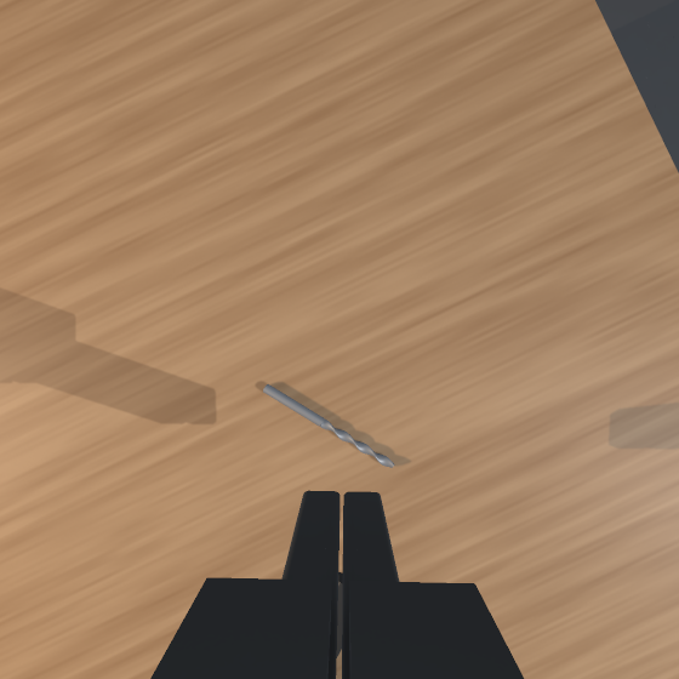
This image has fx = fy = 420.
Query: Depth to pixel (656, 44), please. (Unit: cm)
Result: about 106cm
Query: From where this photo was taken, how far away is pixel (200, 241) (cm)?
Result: about 18cm
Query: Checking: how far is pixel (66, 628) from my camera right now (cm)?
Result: about 18cm
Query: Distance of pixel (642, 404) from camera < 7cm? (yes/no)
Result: no
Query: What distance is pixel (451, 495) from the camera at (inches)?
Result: about 7in
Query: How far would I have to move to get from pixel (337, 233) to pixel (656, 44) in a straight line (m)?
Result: about 1.38m
